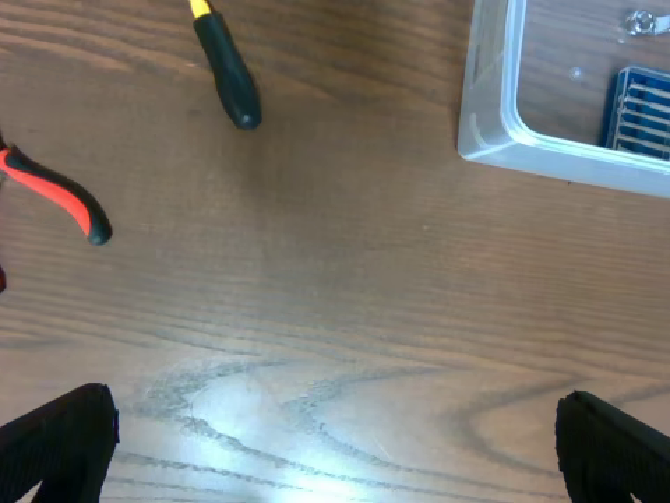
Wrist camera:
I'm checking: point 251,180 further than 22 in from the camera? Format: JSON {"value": false}
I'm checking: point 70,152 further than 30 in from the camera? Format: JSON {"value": false}
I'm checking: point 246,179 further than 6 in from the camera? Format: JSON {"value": true}
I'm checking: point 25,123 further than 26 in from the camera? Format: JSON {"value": false}
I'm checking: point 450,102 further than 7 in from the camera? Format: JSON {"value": true}
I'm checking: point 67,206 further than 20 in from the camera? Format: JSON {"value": false}
